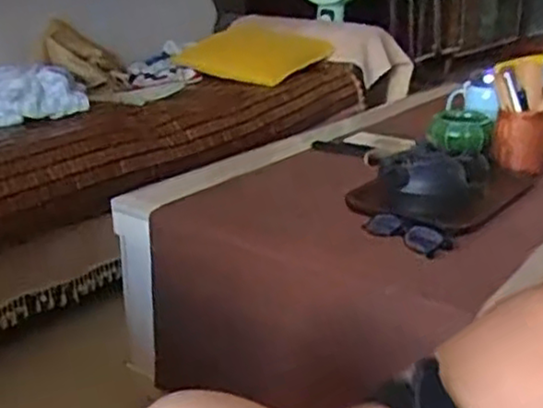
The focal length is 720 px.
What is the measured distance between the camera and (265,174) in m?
1.21

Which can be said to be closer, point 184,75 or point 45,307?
point 45,307

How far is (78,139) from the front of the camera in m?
1.45

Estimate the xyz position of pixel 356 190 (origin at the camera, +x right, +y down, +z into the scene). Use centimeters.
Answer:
(12.3, -1.9, 105.4)

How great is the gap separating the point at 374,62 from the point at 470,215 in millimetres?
1399

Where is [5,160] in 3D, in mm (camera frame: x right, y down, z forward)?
(-501, -83, 1348)

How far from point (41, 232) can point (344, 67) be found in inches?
45.70

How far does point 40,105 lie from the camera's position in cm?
155.3

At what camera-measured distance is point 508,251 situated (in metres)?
0.95

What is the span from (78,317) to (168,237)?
2.101ft

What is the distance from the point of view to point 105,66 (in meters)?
2.12

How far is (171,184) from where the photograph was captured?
1167 millimetres

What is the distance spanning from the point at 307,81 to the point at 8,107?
881 millimetres

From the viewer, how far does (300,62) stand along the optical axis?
2.19 m

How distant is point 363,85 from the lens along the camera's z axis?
2235mm

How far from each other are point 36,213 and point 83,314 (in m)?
0.31

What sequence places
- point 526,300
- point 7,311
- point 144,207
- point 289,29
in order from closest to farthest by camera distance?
point 526,300 < point 144,207 < point 7,311 < point 289,29

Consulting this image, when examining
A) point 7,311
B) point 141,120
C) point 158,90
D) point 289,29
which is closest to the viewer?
point 7,311

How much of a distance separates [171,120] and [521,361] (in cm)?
140.6

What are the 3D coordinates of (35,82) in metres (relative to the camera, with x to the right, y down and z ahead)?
(-0.511, -0.263, 1.550)

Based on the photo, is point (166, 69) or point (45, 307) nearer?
point (45, 307)

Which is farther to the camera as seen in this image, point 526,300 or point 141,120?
point 141,120

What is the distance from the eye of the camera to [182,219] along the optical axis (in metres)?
1.04
